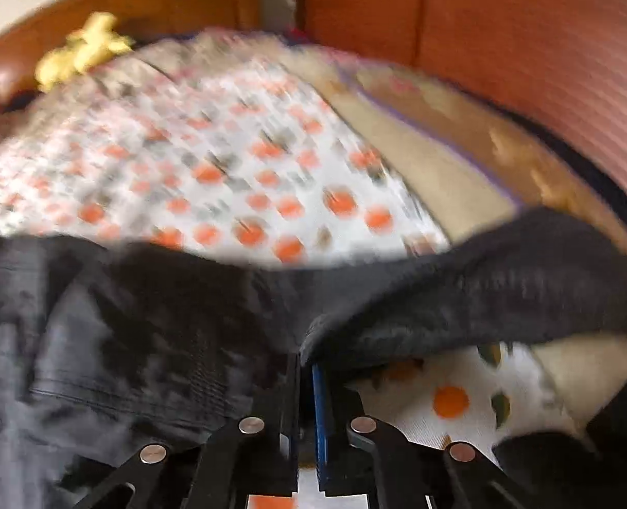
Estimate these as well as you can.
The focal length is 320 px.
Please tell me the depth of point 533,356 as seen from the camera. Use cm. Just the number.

14.8

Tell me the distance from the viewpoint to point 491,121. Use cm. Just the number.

32.6

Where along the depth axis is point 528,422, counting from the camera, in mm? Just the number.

123

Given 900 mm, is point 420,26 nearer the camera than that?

Yes

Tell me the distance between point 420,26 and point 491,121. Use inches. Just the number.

16.8

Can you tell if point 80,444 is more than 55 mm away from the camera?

Yes

